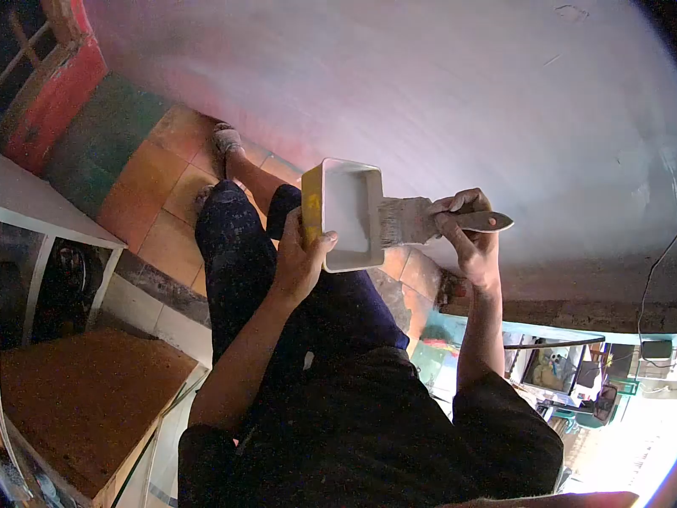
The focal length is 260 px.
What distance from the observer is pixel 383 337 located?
1.508 ft

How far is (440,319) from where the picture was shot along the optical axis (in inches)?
47.20

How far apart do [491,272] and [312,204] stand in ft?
0.869

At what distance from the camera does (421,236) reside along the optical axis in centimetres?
34.3

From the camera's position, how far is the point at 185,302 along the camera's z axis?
0.809 meters

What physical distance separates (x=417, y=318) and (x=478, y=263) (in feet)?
3.022

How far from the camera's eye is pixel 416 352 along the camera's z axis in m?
1.179

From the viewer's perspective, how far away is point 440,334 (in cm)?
118.6

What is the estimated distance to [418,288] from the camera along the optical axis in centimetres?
117.1

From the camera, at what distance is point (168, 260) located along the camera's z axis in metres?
0.781

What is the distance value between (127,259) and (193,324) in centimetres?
35.6

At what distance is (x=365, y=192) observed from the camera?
412mm

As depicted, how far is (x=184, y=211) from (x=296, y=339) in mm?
673

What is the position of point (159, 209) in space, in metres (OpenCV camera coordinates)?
(-0.640, -0.162, 0.765)

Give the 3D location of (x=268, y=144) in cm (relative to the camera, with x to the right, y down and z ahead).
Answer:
(-26.0, -41.3, 89.5)

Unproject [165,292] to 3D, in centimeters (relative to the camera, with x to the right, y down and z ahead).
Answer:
(-61.5, 13.8, 77.5)
